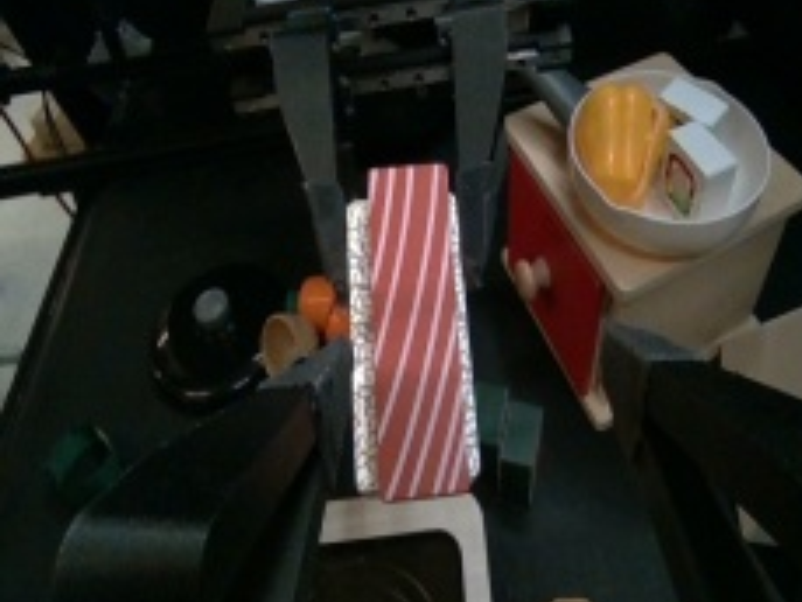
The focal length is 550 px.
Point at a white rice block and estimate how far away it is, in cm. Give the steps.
Pixel: (698, 169)
Opposite edges: (663, 169), (733, 169)
Apparent size = 733 - 663 = 70 px
Physical size ~ 3.9 cm
Distance = focal length * physical size / apparent size = 550 * 3.9 / 70 = 30.6 cm
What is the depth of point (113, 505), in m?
0.077
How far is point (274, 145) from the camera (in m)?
0.638
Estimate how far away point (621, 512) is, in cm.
35.9
